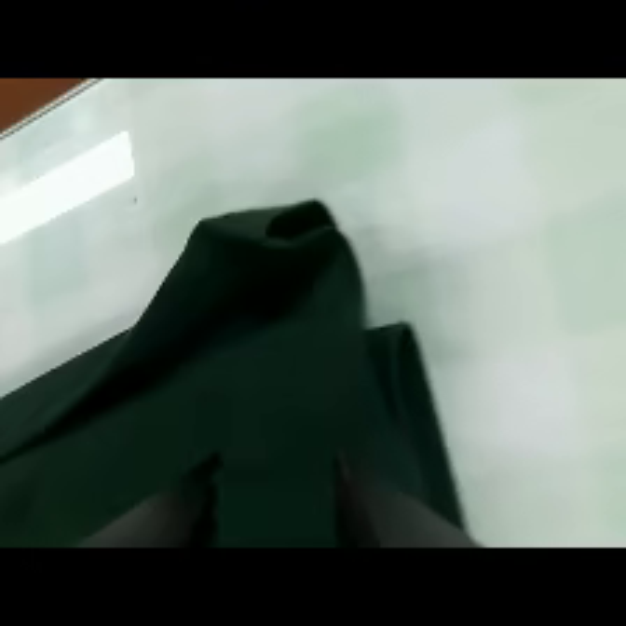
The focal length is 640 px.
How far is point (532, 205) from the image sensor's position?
213 millimetres

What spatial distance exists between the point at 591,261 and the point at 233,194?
13.9 cm

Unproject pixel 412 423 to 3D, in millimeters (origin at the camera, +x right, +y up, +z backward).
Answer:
(47, -25, -212)

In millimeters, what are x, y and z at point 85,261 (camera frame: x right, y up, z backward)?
(-89, 42, -307)

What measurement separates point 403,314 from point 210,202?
99 mm

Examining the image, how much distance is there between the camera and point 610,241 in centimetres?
20.1

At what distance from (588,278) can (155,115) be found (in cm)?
19.5

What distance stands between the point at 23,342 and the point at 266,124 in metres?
0.16

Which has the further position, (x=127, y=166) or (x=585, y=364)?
(x=127, y=166)

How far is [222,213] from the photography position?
270 millimetres

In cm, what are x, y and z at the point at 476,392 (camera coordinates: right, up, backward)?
(7.0, -1.5, -21.8)

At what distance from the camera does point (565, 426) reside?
0.673ft

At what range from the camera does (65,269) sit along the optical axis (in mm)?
313

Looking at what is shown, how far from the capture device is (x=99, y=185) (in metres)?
0.31

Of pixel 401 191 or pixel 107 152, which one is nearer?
pixel 401 191

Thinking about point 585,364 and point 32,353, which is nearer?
point 585,364

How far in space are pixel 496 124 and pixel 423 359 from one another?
8.4cm

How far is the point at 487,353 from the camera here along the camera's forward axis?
0.712 ft

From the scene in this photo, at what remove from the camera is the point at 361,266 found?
0.788ft

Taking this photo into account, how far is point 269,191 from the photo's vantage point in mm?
260

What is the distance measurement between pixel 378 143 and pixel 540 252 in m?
0.07
